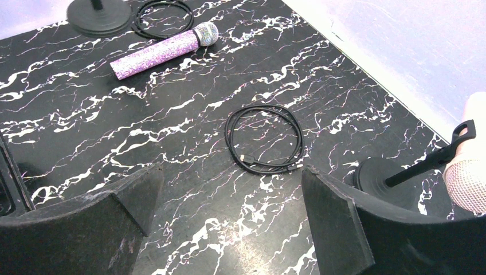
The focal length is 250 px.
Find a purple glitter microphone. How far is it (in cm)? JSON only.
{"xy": [163, 50], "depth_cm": 51.1}
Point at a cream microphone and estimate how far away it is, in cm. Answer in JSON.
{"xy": [467, 183], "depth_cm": 22.3}
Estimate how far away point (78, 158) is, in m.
0.423
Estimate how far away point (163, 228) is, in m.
0.388
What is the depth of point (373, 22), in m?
0.557
